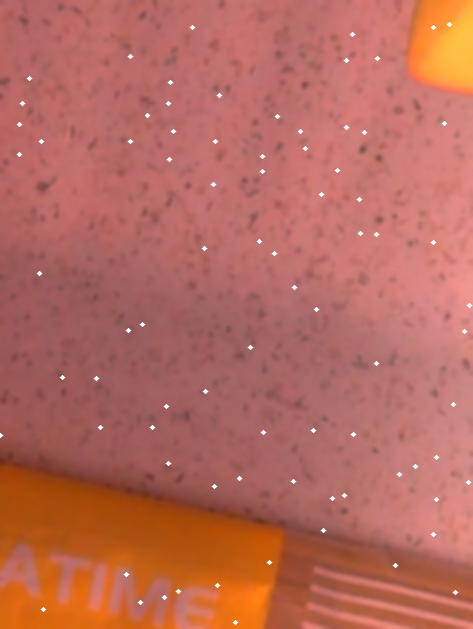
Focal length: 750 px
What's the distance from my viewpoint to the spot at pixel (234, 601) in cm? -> 21.6
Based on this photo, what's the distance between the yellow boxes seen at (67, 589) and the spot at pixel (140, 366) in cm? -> 7.5
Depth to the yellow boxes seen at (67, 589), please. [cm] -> 21.8
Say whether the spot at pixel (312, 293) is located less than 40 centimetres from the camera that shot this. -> Yes
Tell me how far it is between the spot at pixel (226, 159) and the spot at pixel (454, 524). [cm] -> 13.4
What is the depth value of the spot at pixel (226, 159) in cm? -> 23.8
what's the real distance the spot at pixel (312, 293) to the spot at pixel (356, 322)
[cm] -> 1.6
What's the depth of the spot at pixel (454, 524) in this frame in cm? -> 23.6
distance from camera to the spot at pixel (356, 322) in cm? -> 23.6
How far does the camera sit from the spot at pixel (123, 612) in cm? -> 21.7
